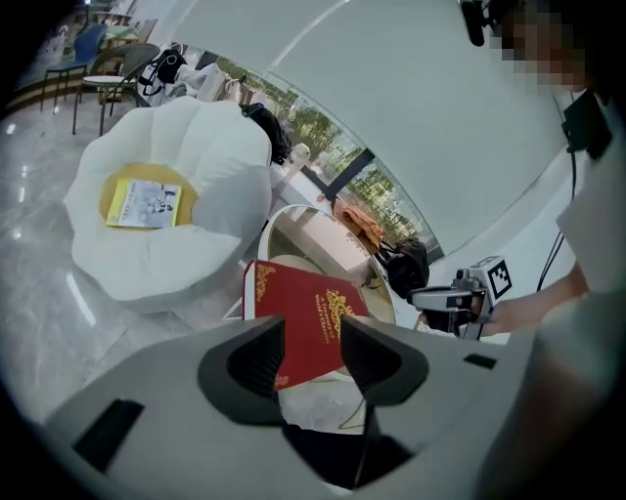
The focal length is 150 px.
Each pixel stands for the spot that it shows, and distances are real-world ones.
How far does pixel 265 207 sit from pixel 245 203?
6.4cm

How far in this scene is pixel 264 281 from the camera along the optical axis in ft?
0.629

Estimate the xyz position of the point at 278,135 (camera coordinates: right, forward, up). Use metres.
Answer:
(-0.154, 0.556, 0.510)

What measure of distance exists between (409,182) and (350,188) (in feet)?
1.744

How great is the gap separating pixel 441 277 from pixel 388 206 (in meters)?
0.695

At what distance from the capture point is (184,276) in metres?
0.288

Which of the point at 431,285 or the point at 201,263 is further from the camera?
the point at 431,285

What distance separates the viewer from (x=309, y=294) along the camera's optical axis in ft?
0.745

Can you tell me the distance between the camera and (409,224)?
1152 mm

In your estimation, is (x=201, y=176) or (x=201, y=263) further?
(x=201, y=176)

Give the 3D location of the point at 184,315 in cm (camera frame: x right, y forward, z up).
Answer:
(-48.3, 42.2, -25.6)

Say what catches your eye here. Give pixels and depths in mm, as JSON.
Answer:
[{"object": "book", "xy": [304, 313], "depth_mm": 201}]

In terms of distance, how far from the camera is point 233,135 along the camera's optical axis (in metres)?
0.428

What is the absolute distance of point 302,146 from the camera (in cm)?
66.4

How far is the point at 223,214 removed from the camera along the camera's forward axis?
0.401 m

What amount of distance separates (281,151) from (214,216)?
0.521m

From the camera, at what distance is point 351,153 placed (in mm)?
1019

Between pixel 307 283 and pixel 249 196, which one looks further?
pixel 249 196
